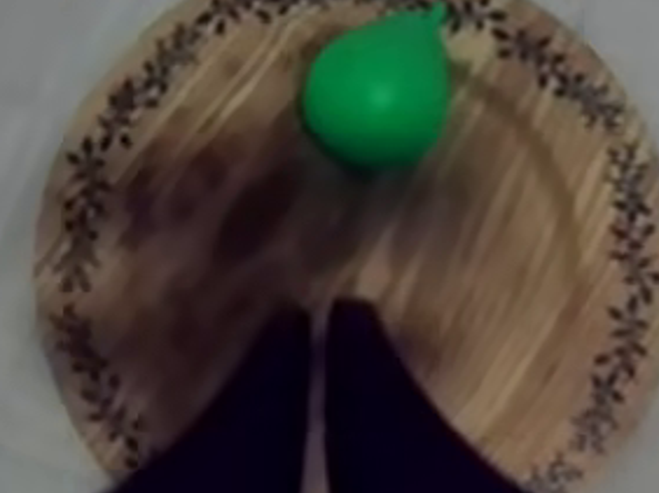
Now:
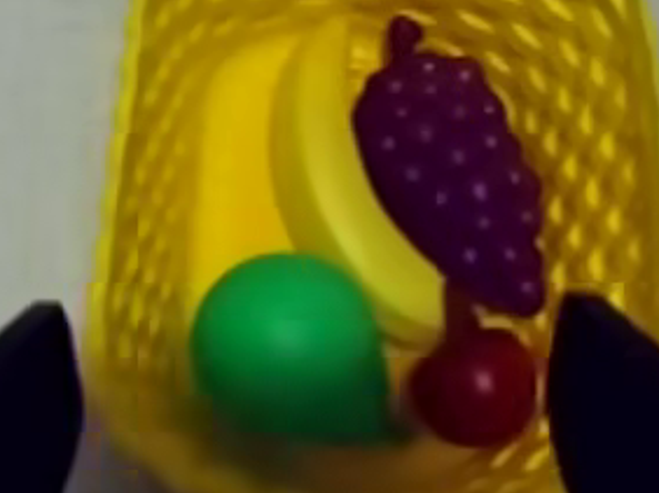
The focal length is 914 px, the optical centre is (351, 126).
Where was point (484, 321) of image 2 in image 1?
out of view
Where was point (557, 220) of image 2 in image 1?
out of view
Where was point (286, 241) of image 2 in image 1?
out of view
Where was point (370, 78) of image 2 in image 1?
out of view
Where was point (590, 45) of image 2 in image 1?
out of view
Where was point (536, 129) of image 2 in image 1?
out of view
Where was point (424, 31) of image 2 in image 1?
out of view
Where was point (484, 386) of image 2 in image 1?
out of view
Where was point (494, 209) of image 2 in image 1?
out of view
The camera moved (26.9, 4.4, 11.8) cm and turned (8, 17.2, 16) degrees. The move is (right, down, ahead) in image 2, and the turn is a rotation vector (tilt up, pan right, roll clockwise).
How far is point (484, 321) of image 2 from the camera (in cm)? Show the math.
In image 1: out of view, so can't triangulate
Depth ≈ 34.2 cm
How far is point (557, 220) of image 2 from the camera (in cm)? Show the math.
In image 1: out of view, so can't triangulate
Depth ≈ 34.9 cm
